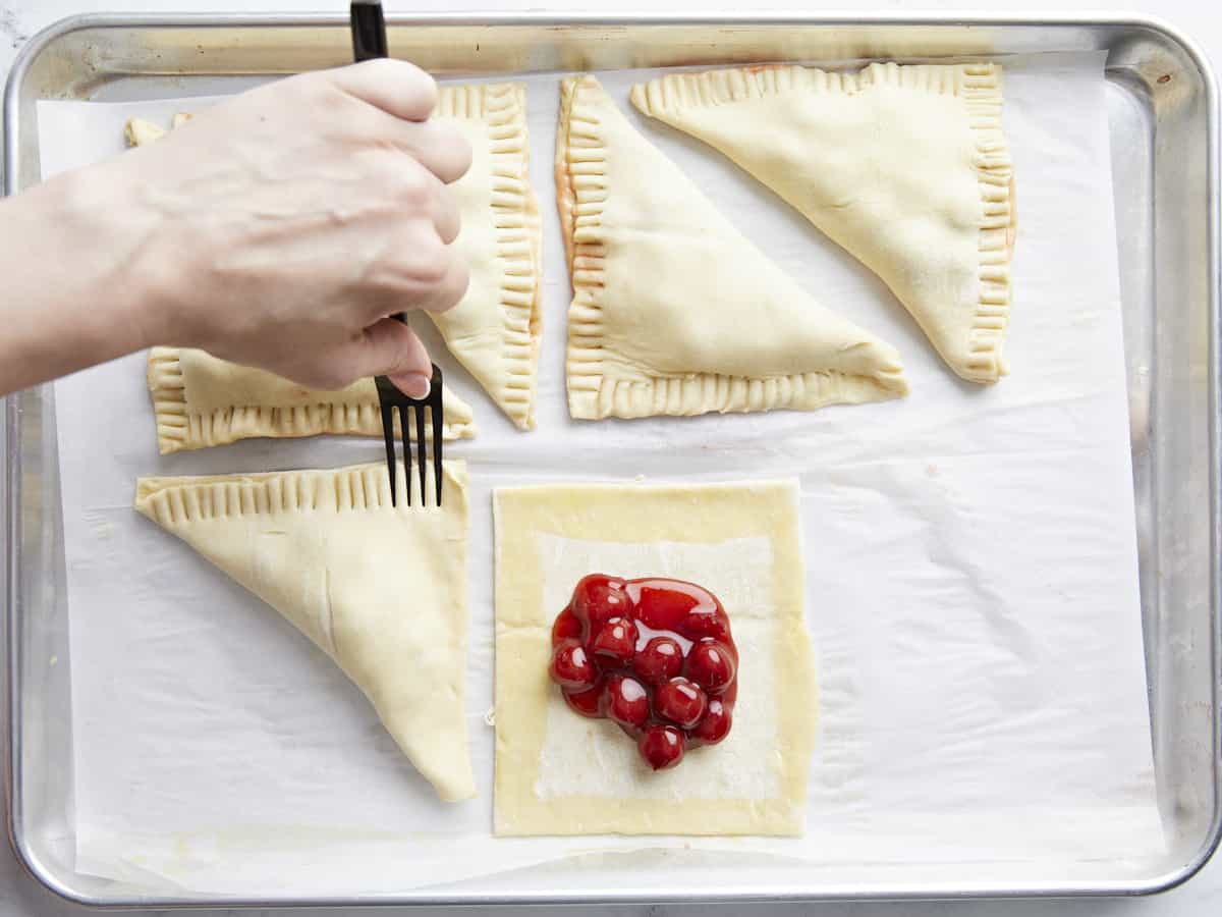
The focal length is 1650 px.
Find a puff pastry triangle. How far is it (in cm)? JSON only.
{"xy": [881, 177], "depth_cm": 61.7}
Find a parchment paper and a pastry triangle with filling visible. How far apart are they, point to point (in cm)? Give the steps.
Parchment paper: pixel (886, 526), depth: about 62.9 cm
Pastry triangle with filling visible: pixel (484, 245), depth: about 61.8 cm
Gap in the image plane: about 18.6 cm
Depth gap = 62.9 - 61.8 = 1.1 cm
Distance = sqrt(gap in the image plane^2 + depth gap^2) = sqrt(18.6^2 + 1.1^2) = 18.6 cm
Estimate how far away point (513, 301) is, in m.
0.623
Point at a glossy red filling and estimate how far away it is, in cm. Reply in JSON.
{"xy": [648, 661], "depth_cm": 59.5}
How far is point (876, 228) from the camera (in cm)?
61.8
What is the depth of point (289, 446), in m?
0.629
